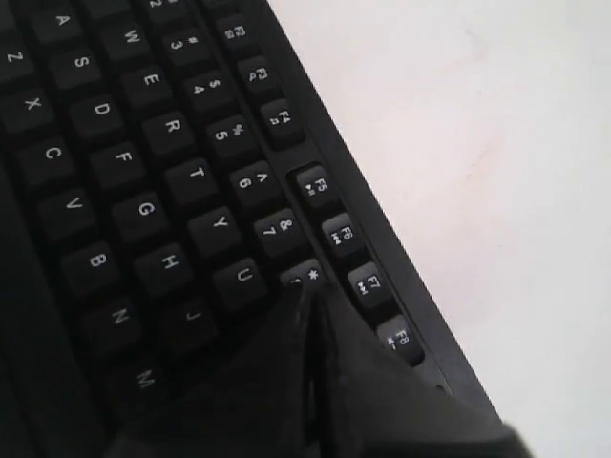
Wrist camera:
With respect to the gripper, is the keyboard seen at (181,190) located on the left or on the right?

left

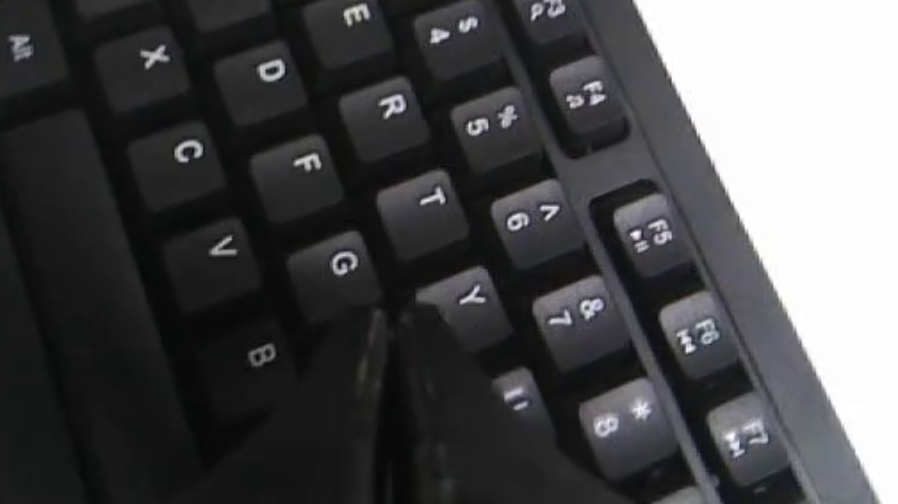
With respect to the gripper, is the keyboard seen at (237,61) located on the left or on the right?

left

